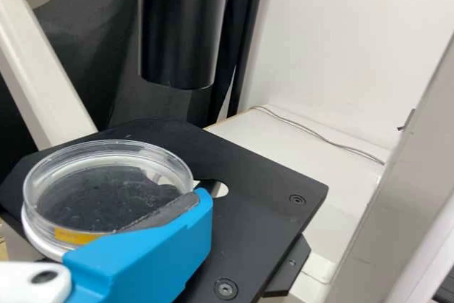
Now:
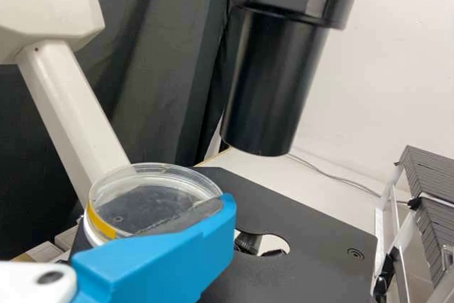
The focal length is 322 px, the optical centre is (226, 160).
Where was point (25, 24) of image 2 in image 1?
out of view
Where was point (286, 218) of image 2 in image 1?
[237, 166]
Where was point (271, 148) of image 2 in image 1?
[187, 81]
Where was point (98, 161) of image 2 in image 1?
[48, 107]
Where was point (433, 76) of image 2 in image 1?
[446, 35]
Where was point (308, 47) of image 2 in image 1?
out of view
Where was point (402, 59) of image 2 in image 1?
[413, 18]
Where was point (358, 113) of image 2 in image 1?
[366, 78]
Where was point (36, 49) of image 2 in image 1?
out of view
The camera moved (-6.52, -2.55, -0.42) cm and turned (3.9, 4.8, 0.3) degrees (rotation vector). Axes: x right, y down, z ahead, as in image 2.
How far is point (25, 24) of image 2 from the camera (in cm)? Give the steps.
Same point in image 1: out of view, so can't triangulate
Estimated depth ≈ 23.9 cm
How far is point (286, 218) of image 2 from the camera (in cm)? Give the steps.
Same point in image 1: (237, 166)
Lens distortion: small
Corrected for the turn = (237, 166) rotated by (-3.9, -4.8, -0.3) degrees = (210, 188)
Disparity in x = 210 - 286 = -76 px
Pixels from centre = 210 - 226 = -16 px
Depth = (focal length · move right - pixels from centre · move ahead) / disparity = (322 · (-6.52) - (-16) · (-0.42)) / (-76) = (-2099.44 - 6.72) / (-76) = -2106.16 / (-76) = 27.7 cm
